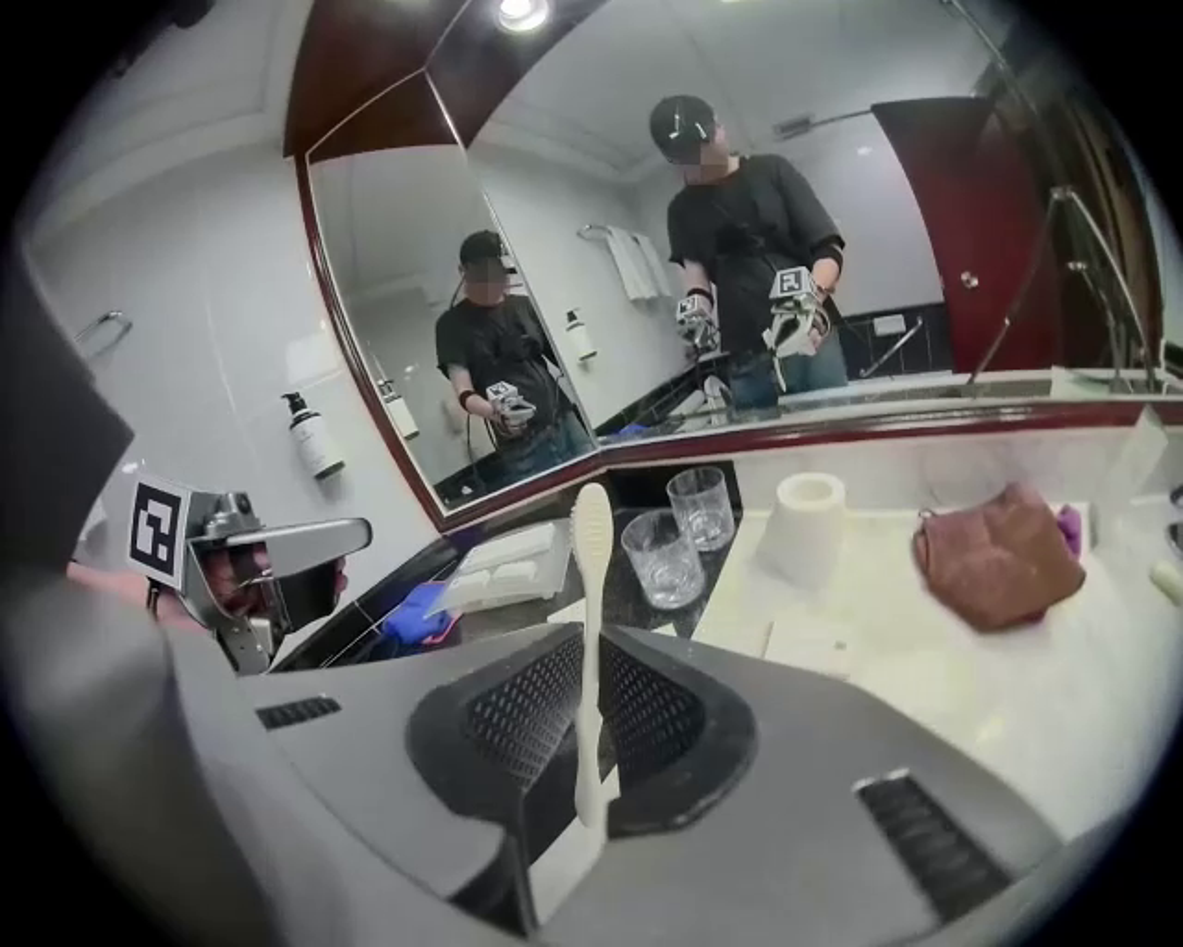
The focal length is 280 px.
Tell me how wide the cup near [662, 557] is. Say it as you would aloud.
three inches
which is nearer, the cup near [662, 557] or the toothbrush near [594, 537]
the toothbrush
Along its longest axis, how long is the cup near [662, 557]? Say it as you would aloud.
four inches
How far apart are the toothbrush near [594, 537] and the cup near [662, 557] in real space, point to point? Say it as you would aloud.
seven inches
